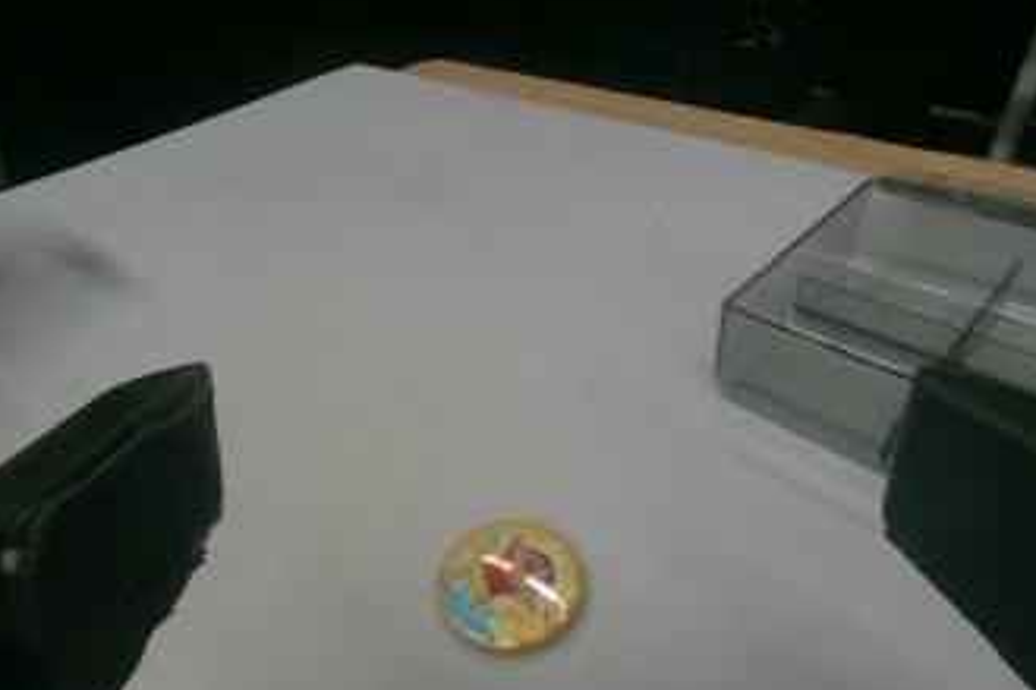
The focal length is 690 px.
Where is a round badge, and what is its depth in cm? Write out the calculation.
Position in the image: (511, 571)
Edge pixels: (439, 586), (584, 586)
Size in pixels = 584 - 439 = 145 px
Actual size ≈ 4.3 cm
Depth = focal length × actual size / size in pixels = 690 × 4.3 / 145 = 20.5 cm
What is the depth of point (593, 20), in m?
1.54
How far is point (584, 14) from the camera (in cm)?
153.8
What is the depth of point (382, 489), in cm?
24.4
